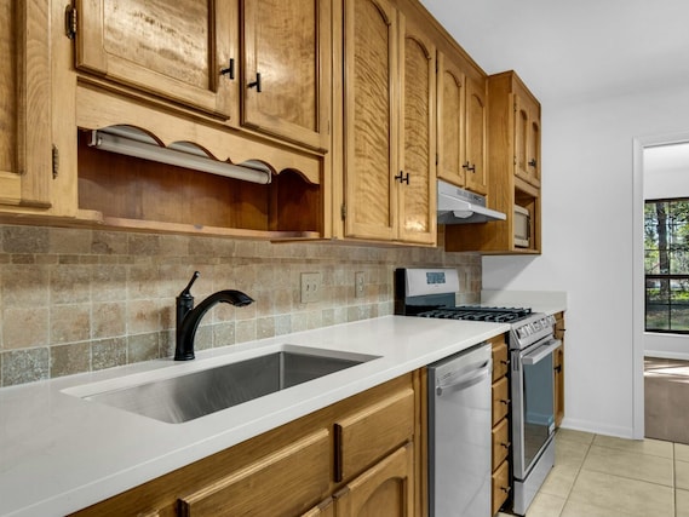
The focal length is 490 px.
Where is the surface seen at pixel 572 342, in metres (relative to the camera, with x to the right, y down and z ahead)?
(1.57, 0.58, 3.36)

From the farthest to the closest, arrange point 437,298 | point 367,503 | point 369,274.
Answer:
point 437,298 → point 369,274 → point 367,503

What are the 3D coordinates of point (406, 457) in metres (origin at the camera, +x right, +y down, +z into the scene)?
(0.19, 0.60, 1.46)

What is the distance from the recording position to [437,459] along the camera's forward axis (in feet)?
5.23

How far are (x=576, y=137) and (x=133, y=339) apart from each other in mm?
3120

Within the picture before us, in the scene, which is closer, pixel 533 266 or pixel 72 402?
pixel 72 402

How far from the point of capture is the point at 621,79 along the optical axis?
116 inches

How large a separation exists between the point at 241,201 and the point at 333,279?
65 cm

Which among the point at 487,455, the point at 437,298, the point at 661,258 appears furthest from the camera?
the point at 661,258

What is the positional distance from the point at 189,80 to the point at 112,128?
0.69 ft

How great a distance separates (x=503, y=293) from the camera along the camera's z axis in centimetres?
358

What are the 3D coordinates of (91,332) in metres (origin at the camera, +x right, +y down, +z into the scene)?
(-0.66, 0.19, 1.28)

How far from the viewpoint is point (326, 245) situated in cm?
211

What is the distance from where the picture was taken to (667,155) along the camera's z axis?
528 centimetres

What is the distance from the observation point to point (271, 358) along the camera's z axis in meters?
1.68

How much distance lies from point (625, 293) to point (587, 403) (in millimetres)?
786

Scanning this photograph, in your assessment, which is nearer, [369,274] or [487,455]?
[487,455]

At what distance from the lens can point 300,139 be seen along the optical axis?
149 centimetres

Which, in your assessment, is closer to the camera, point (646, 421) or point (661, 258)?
point (646, 421)

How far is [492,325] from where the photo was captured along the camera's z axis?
2207 millimetres

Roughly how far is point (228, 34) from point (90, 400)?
94 cm

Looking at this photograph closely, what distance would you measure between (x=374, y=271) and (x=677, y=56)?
202cm

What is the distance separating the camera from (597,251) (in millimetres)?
3266
